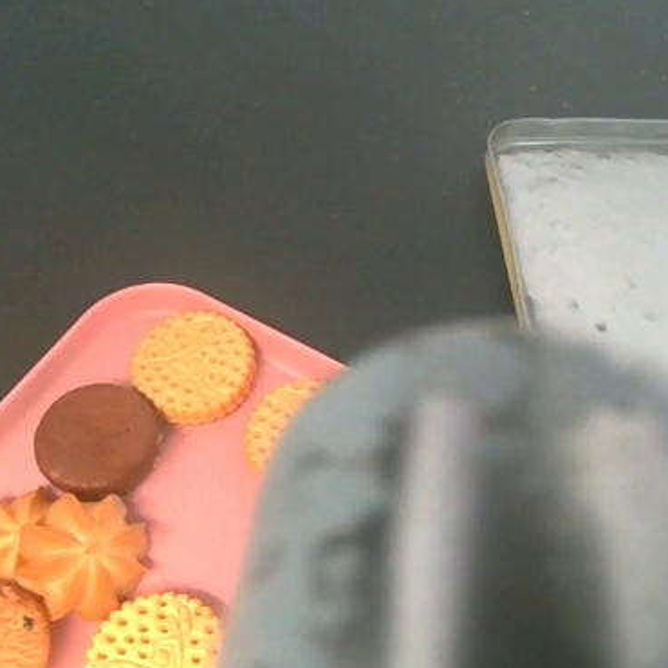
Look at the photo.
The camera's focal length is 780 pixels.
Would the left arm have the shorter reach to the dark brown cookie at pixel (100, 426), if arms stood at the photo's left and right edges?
Yes
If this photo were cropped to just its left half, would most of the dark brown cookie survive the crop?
Yes
